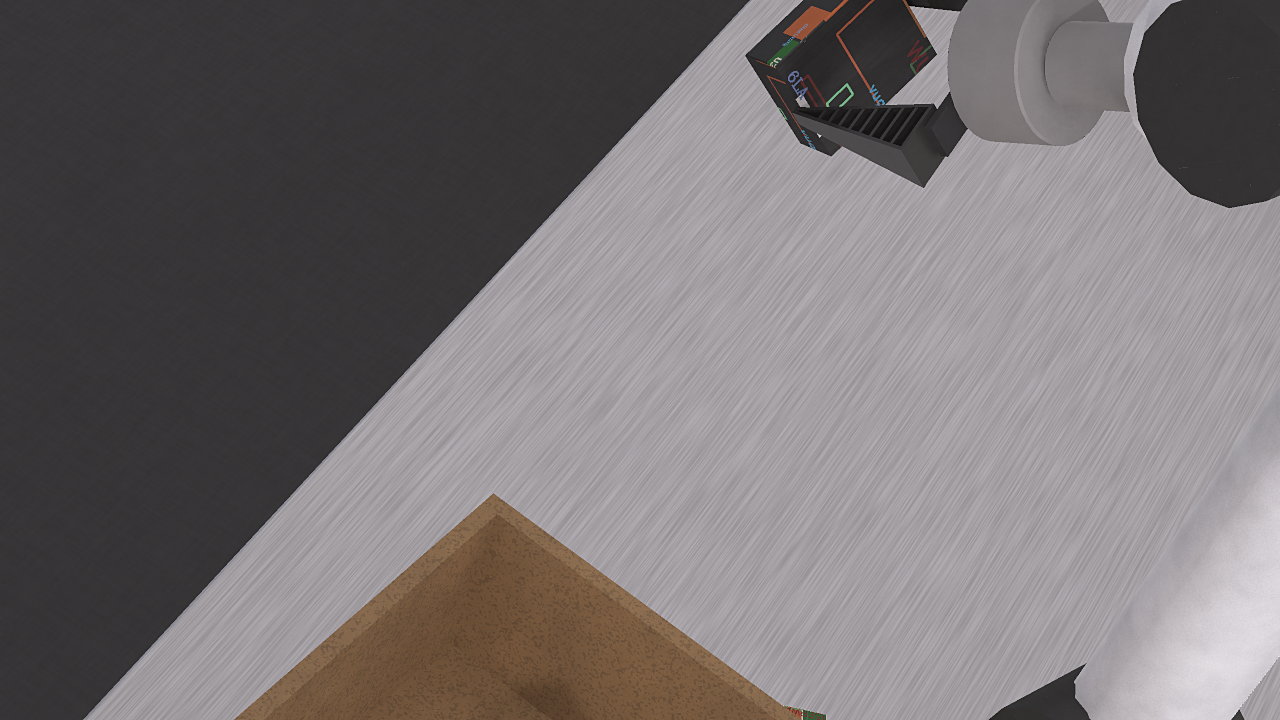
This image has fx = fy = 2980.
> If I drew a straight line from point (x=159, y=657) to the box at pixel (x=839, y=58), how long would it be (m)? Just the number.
0.51
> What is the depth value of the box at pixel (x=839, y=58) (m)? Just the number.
1.62
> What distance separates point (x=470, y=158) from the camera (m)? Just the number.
3.29
